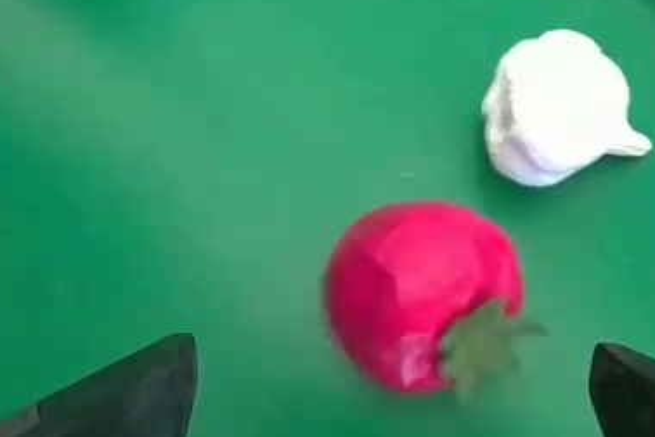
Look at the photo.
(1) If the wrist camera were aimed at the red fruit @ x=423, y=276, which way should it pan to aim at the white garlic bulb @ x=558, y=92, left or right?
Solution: Right
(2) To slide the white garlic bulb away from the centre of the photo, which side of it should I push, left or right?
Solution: Left
